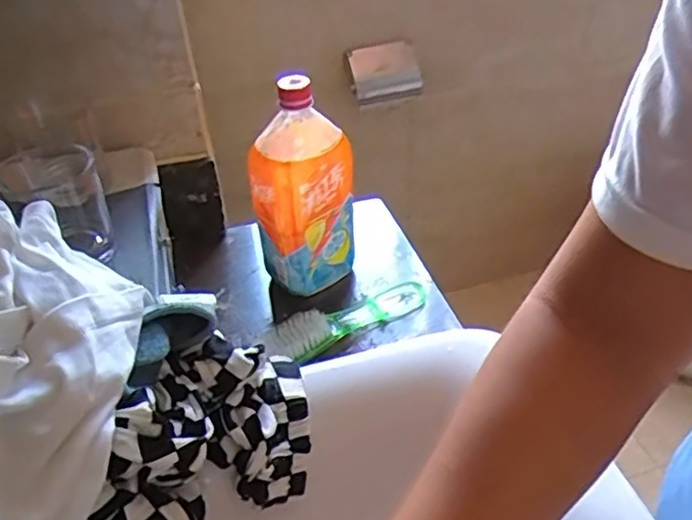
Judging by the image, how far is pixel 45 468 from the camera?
292 millimetres

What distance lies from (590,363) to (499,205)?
1269mm

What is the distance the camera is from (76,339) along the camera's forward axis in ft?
1.05

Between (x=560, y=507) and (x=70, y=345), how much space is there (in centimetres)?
26.1

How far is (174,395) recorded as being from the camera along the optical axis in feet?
1.29

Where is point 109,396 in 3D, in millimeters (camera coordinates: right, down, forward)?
(-119, 69, 322)

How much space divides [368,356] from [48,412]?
0.801 ft

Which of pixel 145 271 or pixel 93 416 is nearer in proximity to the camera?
pixel 93 416

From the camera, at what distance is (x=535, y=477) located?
324 millimetres

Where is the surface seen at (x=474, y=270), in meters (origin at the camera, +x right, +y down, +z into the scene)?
(0.322, 0.027, 1.607)

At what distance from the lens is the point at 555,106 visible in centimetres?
152.7

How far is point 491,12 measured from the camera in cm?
126.3

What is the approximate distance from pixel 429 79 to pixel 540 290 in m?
0.95

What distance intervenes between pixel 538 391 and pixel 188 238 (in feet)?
1.73

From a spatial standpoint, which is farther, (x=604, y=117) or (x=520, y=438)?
(x=604, y=117)

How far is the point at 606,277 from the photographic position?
1.073 ft

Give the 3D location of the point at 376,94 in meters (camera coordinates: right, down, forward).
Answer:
(0.057, -0.306, 1.190)

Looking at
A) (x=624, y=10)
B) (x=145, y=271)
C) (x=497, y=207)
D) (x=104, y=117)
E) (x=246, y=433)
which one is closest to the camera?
(x=246, y=433)

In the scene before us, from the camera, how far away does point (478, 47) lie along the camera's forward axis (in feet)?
4.21

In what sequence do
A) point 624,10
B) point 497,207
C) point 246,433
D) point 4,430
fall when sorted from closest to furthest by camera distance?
point 4,430, point 246,433, point 624,10, point 497,207

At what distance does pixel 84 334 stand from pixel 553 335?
0.787 ft

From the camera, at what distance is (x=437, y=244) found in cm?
151.1

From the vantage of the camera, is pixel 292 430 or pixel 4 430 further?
pixel 292 430
